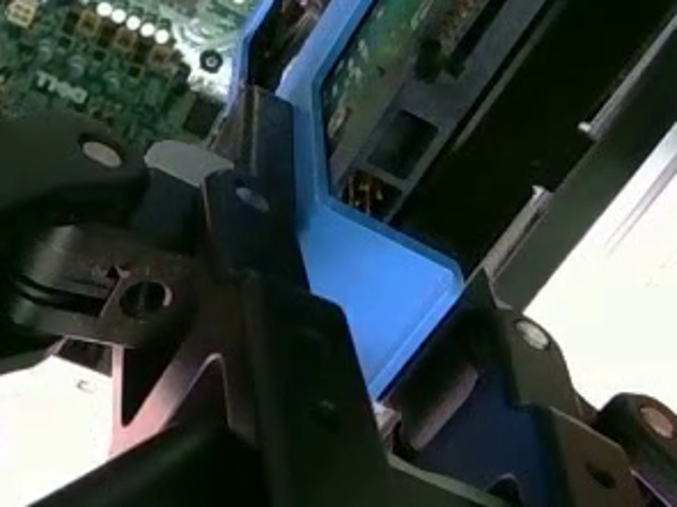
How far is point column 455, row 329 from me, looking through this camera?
5.2 inches
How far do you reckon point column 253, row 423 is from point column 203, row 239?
1.4 inches
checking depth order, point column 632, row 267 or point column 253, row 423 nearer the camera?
Point column 253, row 423
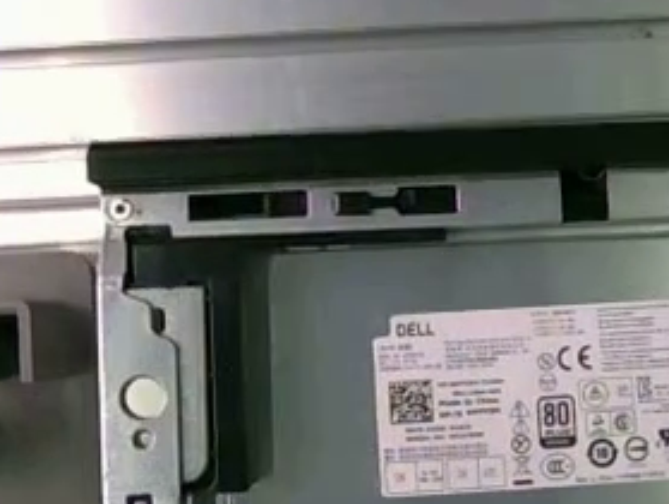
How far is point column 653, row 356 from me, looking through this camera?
8.6 inches
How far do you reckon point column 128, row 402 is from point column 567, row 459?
4.0 inches
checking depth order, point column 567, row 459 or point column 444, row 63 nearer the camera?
Point column 567, row 459
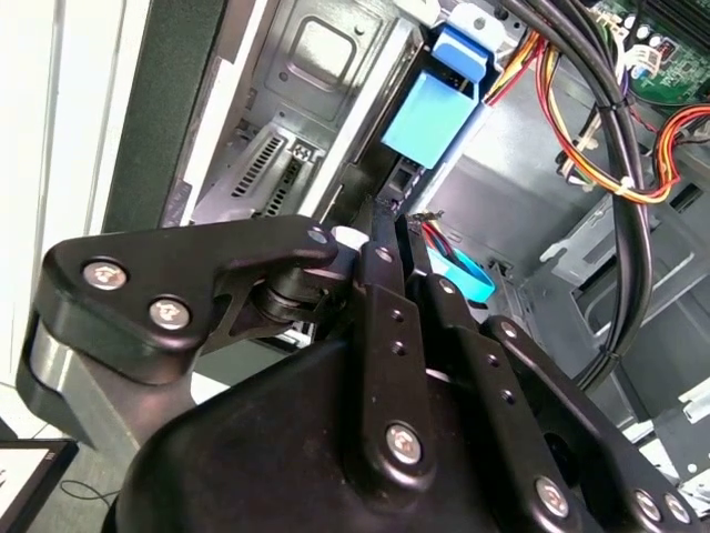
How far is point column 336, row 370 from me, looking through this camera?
3.2 inches
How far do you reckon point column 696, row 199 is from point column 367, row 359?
9.9 inches
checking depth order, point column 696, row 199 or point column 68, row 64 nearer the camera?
Point column 696, row 199
